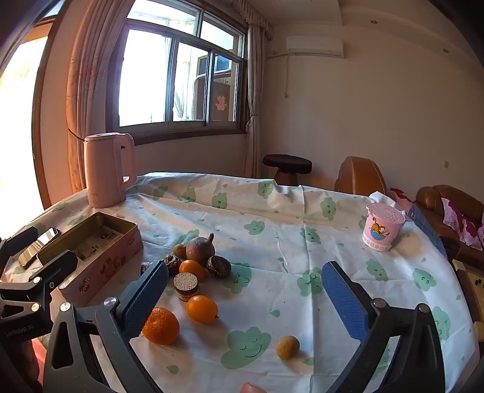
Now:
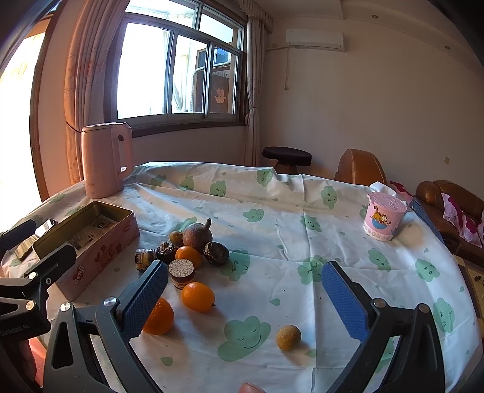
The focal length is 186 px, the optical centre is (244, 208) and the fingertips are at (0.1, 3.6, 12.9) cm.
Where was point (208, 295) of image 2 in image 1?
[212, 307]
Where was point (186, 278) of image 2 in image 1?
[190, 292]
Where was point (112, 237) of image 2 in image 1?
[117, 249]
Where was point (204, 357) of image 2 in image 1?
[208, 366]
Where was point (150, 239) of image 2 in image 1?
[154, 251]
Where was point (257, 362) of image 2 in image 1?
[258, 370]
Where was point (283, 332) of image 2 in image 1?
[282, 342]
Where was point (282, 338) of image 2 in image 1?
[281, 347]
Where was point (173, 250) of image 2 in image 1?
[177, 263]
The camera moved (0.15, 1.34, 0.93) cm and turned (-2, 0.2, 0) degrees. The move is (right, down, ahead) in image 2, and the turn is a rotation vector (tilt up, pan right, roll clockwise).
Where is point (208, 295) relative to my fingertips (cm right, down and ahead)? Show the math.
Match in image 1: (212, 307)
Lens distortion: too large to triangulate
Depth by eye ≈ 18.8 cm
Right of the camera ≈ -3.9 cm
Down from the camera ≈ 9.7 cm
From the fingertips = (right, down, depth) - fingertips = (-3.9, 9.7, 18.8) - (0.1, 3.6, 12.9) = (-4.0, 6.1, 5.9) cm
Between the fingers? no
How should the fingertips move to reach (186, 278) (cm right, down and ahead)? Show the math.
Match in image 1: (190, 292)
Lens distortion: too large to triangulate
Depth by eye ≈ 20.8 cm
Right of the camera ≈ -7.0 cm
Down from the camera ≈ 8.6 cm
From the fingertips = (right, down, depth) - fingertips = (-7.0, 8.6, 20.8) - (0.1, 3.6, 12.9) = (-7.1, 5.0, 7.9) cm
Between the fingers? no
